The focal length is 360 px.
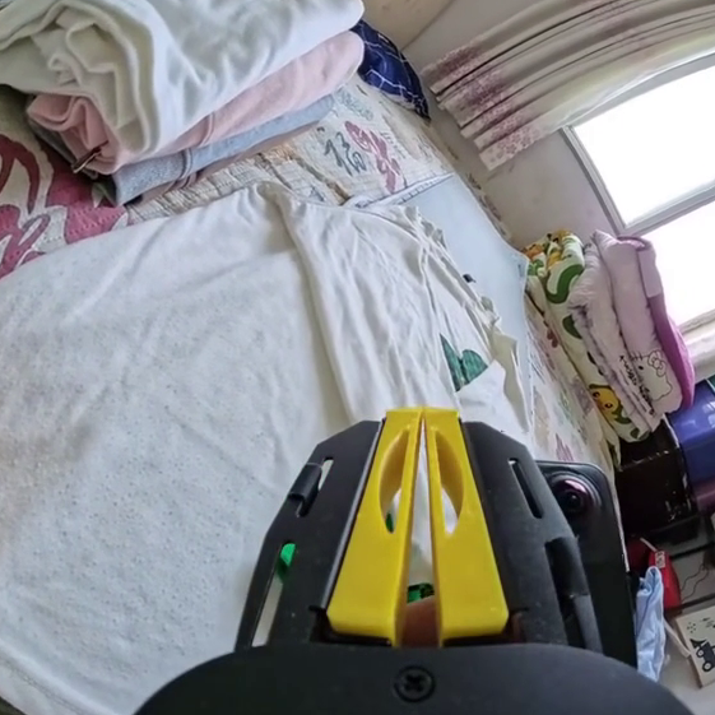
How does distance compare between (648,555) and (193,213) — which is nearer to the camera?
(193,213)

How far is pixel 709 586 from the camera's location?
1.09 meters

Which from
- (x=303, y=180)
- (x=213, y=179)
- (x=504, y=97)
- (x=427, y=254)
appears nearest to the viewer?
(x=213, y=179)

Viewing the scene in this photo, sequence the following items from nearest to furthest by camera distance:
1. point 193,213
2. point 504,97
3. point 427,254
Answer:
1. point 193,213
2. point 427,254
3. point 504,97

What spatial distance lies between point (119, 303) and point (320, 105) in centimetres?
39.3

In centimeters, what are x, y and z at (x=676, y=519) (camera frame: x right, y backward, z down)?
(183.3, -138.6, 91.1)

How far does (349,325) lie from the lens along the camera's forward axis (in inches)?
13.56

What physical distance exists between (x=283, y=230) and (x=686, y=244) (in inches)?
96.02

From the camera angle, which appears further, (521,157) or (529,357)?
(521,157)

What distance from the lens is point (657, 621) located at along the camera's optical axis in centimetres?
38.8

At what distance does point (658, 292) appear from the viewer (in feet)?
3.41

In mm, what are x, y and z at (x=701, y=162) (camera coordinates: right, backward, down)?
(1905, -1282, -1253)

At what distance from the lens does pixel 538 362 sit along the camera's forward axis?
94.6 centimetres

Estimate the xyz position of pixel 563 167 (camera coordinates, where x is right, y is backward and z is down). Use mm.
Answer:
(1031, -1550, -1044)

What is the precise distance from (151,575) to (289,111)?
41.0 cm

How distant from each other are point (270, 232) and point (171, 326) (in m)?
0.16

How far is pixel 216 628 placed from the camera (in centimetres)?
14.7

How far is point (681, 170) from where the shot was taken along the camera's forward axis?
137.3cm

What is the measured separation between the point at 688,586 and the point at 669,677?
1.943ft

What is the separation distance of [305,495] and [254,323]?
0.681 ft

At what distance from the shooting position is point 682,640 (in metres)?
0.93

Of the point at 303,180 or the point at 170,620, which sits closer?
the point at 170,620

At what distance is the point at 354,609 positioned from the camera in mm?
58
